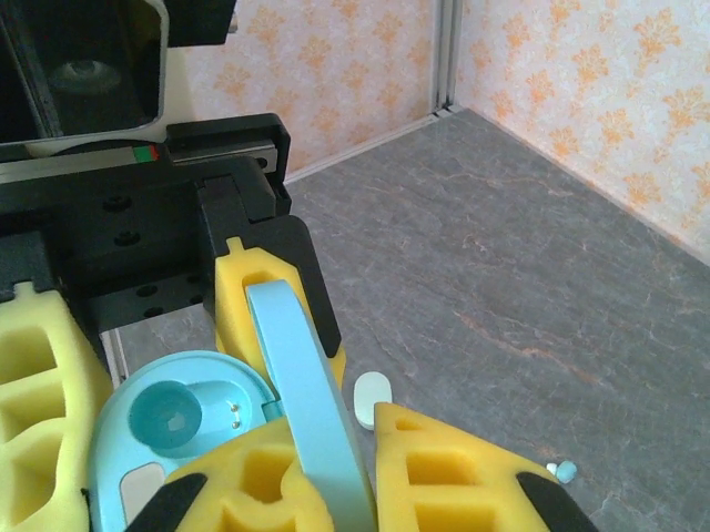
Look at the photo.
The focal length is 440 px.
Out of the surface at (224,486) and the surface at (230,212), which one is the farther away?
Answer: The surface at (230,212) is further.
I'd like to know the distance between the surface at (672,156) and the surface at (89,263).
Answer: Just about 26.0 inches.
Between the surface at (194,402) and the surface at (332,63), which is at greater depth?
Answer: The surface at (332,63) lies farther out.
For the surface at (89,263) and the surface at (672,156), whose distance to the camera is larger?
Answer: The surface at (672,156), it's more distant.
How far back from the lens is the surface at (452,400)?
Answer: Somewhere near 18.7 inches.
